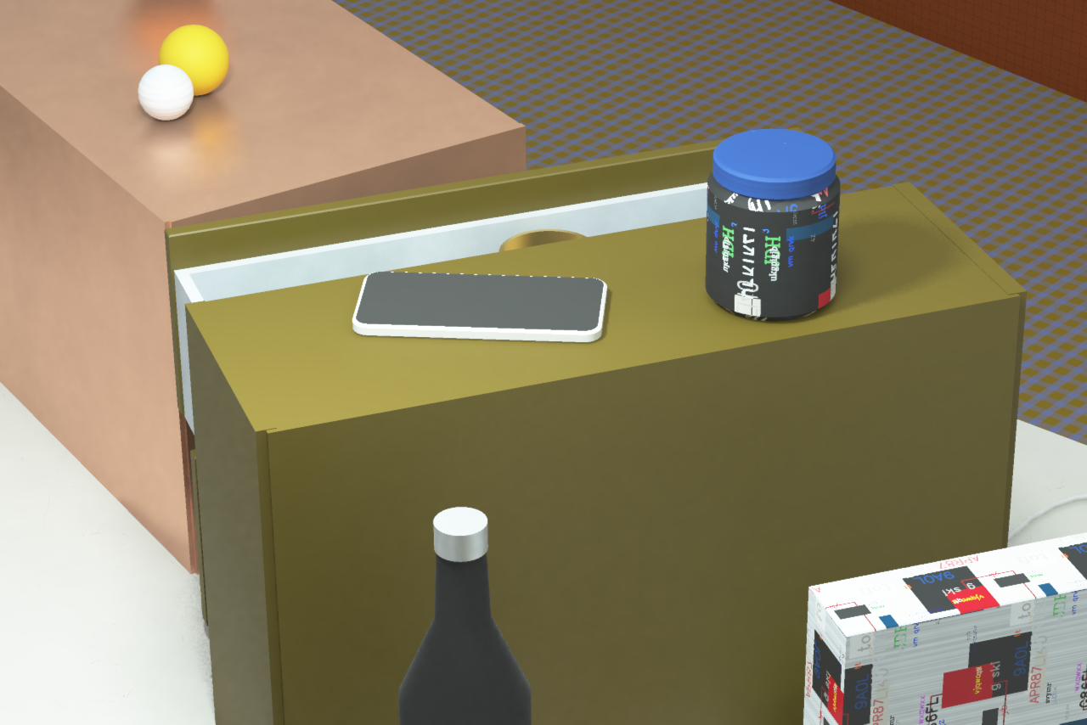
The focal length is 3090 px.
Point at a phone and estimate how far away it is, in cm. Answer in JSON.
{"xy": [481, 307], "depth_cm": 188.0}
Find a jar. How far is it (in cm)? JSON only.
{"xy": [772, 225], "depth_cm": 184.1}
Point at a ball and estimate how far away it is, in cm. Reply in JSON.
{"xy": [197, 56], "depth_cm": 223.3}
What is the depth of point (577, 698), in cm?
193.2
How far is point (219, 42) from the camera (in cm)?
224.7
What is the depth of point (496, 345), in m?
1.85
